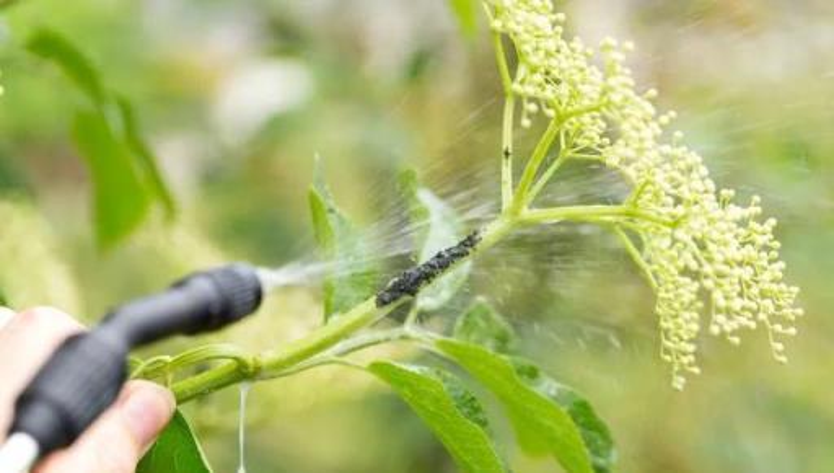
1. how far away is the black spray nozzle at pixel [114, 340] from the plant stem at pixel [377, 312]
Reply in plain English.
The estimated distance from the black spray nozzle at pixel [114, 340] to the plant stem at pixel [377, 312] is 108 mm.
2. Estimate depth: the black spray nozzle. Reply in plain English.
From the viewpoint of this photo, the black spray nozzle is 696 mm away.
